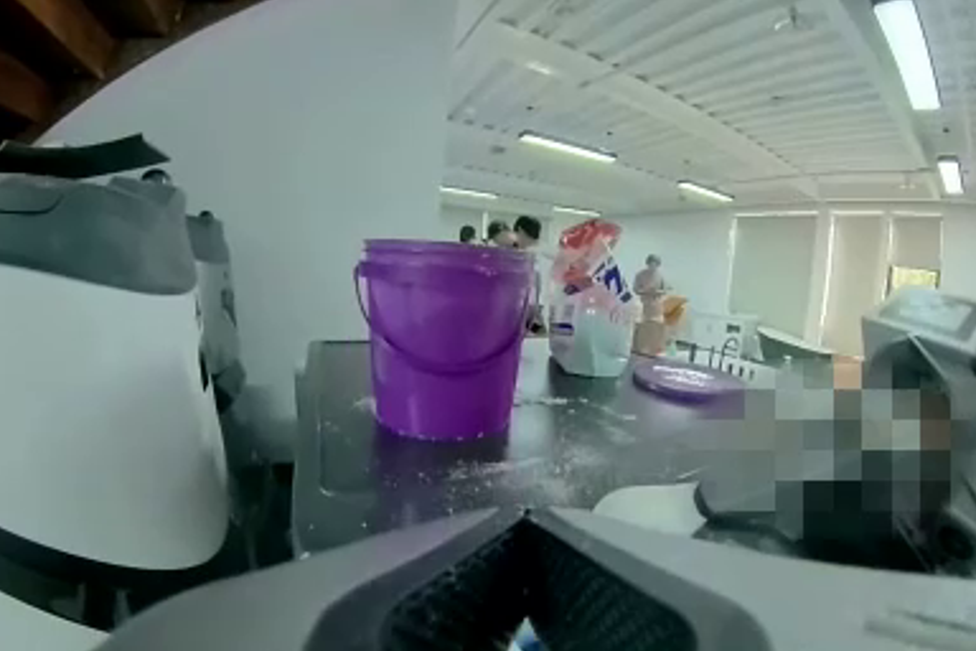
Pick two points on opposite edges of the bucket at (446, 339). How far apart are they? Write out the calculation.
True size ≈ 12.7 cm
Edge pixels: (370, 337), (520, 346)
Size in the image = √((520 − 370)² + (346 − 337)²) = 150 px
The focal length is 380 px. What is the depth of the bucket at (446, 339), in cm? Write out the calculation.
Distance = focal length × true size / size in the image = 380 × 12.7 / 150 = 32.2 cm
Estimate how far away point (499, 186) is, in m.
4.80
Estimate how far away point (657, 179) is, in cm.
455.3
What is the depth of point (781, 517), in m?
0.14
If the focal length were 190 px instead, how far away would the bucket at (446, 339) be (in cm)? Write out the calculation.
Distance = focal length × true size / size in the image = 190 × 12.7 / 150 = 16.1 cm
